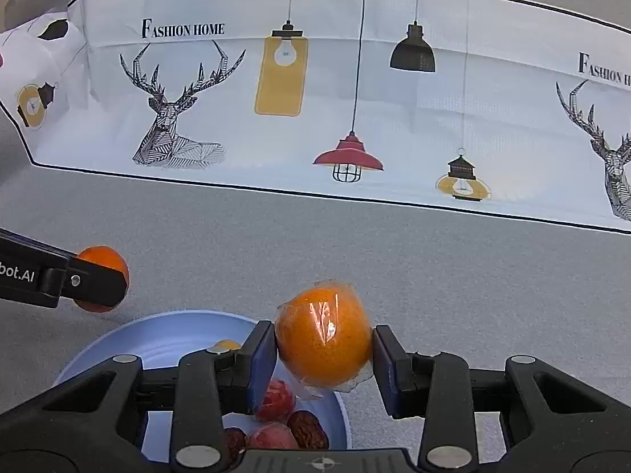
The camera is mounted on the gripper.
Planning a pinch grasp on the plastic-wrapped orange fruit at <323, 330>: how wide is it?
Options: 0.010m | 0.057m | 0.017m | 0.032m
0.032m

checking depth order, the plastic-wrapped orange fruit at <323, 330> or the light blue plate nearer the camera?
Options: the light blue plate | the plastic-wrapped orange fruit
the plastic-wrapped orange fruit

